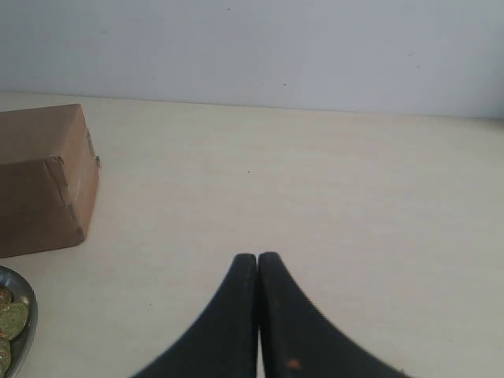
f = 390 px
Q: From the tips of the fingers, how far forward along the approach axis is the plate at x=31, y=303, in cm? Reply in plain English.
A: Roughly 16.9 cm.
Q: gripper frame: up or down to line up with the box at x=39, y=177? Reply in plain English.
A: In the gripper's frame, the vertical direction toward the box at x=39, y=177 is down.
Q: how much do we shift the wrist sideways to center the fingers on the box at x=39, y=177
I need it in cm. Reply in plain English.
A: Roughly 19.0 cm to the left.
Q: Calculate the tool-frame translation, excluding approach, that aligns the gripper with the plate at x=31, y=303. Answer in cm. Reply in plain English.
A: Move 18.2 cm to the left and 14.1 cm down.
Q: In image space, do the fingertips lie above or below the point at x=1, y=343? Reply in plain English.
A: In the picture, the fingertips are above the point at x=1, y=343.
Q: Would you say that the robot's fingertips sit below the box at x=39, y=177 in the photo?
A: Yes.
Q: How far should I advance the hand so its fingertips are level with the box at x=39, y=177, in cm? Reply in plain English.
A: Around 23.2 cm to go.
